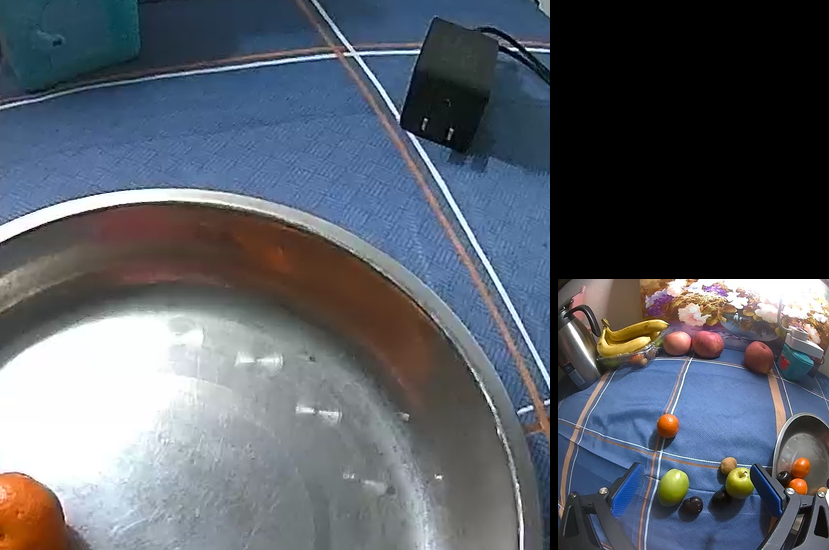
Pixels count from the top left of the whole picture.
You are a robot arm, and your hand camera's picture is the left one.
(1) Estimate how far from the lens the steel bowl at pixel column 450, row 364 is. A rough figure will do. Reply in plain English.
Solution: The steel bowl at pixel column 450, row 364 sits 19 cm from the camera.
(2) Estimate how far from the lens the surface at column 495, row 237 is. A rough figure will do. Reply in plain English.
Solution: The surface at column 495, row 237 sits 26 cm from the camera.
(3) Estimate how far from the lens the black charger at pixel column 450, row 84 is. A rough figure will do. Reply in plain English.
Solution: The black charger at pixel column 450, row 84 sits 27 cm from the camera.
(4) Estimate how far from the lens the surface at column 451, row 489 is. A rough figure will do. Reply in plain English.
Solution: The surface at column 451, row 489 sits 18 cm from the camera.
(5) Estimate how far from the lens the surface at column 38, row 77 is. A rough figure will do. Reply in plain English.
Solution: The surface at column 38, row 77 sits 30 cm from the camera.
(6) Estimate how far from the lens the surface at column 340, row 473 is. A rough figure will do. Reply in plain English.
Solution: The surface at column 340, row 473 sits 20 cm from the camera.
